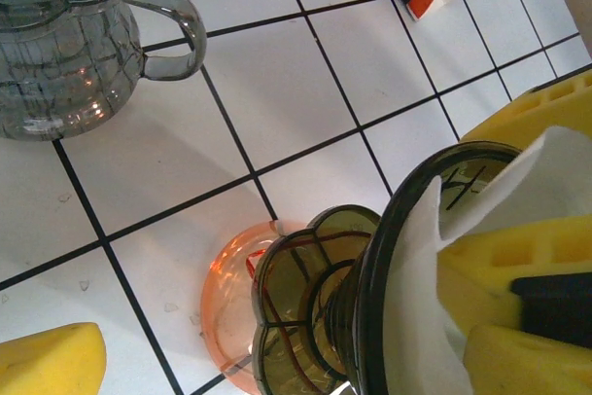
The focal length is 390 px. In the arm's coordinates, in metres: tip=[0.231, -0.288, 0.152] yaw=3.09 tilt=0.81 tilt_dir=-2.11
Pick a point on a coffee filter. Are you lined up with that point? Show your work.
Coffee filter: pixel (422, 317)
Going straight down, the gripper lands at: (172, 315)
Gap right in the picture ~ 0.021 m
Gap up in the picture ~ 0.006 m
Picture right, in the arm's axes = (cos(yaw), sin(yaw)) = (cos(3.09), sin(3.09)) = (-0.999, 0.052)
Picture up, in the arm's axes = (-sin(yaw), cos(yaw)) = (-0.052, -0.999)
Move = gap right * picture right + gap up * picture up = 0.021 * (-0.999, 0.052) + 0.006 * (-0.052, -0.999) = (-0.021, -0.005) m
New position = tip + move = (0.231, -0.288) + (-0.021, -0.005) = (0.210, -0.293) m
Distance to move = sqrt((-0.021)**2 + (-0.005)**2) = 0.022 m
Lined up (within 0.02 m)? 0.022 >= 0.02, so no
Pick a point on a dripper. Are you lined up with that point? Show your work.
Dripper: pixel (300, 327)
Going straight down, the gripper lands at: (172, 315)
Gap right in the picture ~ 0.033 m
Gap up in the picture ~ -0.001 m
Picture right, in the arm's axes = (cos(yaw), sin(yaw)) = (cos(3.09), sin(3.09)) = (-0.999, 0.052)
Picture up, in the arm's axes = (-sin(yaw), cos(yaw)) = (-0.052, -0.999)
Move = gap right * picture right + gap up * picture up = 0.033 * (-0.999, 0.052) + (-0.001) * (-0.052, -0.999) = (-0.033, 0.003) m
New position = tip + move = (0.231, -0.288) + (-0.033, 0.003) = (0.198, -0.285) m
Distance to move = sqrt((-0.033)**2 + 0.003**2) = 0.033 m
Lined up (within 0.02 m)? 0.033 >= 0.02, so no
